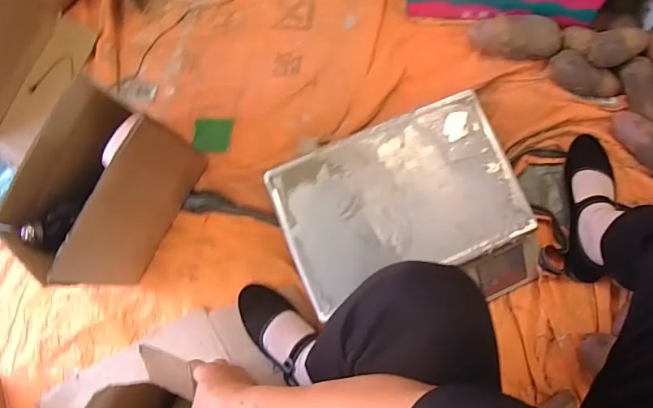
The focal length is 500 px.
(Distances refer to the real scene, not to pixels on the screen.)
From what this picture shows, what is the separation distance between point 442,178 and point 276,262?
0.29 metres

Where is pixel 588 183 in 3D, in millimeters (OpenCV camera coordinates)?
(397, -33, 684)

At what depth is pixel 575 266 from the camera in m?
0.70

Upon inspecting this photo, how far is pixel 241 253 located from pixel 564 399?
57.7 centimetres

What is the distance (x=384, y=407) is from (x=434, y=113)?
0.51 m

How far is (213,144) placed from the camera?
855mm

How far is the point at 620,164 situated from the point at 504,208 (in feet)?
0.91

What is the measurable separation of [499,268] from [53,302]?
2.693 feet

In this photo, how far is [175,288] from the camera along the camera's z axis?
0.82 meters

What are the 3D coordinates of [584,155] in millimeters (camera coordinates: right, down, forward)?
(422, -84, 742)

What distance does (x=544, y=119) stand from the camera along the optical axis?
781 mm

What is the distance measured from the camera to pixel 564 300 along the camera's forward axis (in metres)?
0.71

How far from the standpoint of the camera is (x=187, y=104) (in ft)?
2.94

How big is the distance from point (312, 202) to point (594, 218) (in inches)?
16.27

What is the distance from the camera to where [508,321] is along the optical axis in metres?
0.73

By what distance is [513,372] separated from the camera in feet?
2.34

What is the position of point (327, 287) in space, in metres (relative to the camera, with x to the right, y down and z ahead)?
(0.000, 0.113, 0.675)

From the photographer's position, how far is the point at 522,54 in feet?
2.50
